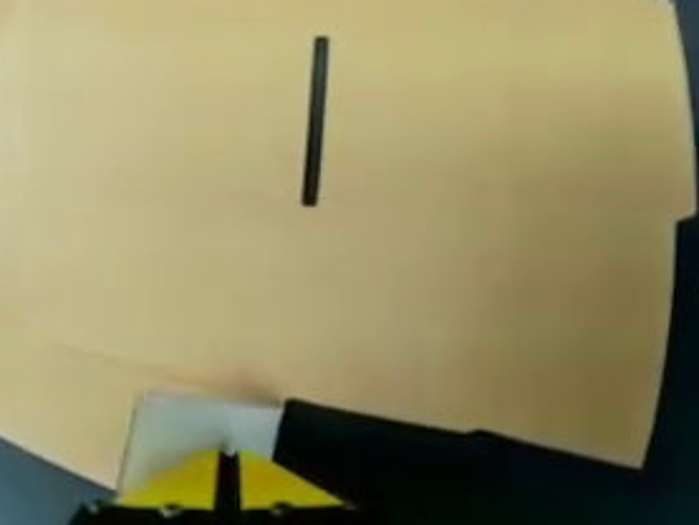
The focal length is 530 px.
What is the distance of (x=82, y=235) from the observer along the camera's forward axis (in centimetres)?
14.6

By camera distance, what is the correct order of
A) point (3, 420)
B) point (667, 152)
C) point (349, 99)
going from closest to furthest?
point (667, 152)
point (349, 99)
point (3, 420)

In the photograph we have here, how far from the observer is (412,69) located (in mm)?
120

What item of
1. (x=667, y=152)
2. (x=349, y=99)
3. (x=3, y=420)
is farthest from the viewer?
(x=3, y=420)

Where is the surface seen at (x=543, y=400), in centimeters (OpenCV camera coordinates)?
(4.4, 3.0, 11.0)

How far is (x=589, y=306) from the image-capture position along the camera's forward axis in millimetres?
108

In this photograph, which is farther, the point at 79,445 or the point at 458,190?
the point at 79,445

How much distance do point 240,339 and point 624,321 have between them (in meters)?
0.092

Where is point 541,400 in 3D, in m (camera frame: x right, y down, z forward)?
(0.044, 0.030, 0.110)

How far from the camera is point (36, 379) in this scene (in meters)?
0.149

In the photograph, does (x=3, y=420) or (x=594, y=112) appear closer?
(x=594, y=112)

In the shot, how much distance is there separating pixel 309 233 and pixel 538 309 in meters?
0.056

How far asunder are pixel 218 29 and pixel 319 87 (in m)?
0.037

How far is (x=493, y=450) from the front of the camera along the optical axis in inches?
4.42

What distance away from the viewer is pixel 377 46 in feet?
0.402

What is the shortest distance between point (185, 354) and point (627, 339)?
0.359ft

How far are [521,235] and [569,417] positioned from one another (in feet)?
0.136

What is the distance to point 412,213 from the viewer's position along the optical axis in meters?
0.119

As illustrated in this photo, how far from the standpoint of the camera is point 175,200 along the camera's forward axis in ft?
0.448

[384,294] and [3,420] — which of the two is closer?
[384,294]

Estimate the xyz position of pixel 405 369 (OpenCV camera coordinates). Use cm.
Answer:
(1.3, 2.4, 11.7)

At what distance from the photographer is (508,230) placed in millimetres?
112

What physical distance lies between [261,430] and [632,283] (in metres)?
0.091
